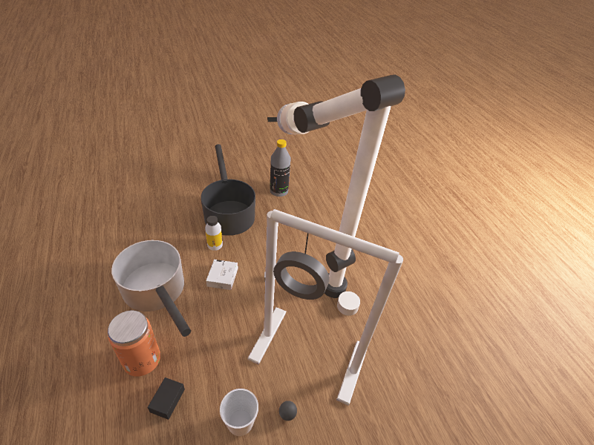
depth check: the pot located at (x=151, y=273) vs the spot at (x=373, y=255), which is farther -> The pot located at (x=151, y=273)
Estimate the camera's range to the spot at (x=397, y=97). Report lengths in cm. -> 68.7 centimeters
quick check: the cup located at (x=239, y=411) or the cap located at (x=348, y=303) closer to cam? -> The cup
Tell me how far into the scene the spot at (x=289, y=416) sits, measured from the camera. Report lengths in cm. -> 83.2 centimeters
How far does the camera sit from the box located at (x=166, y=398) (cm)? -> 84.1 centimeters
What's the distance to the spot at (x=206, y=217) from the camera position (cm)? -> 122.5 centimeters
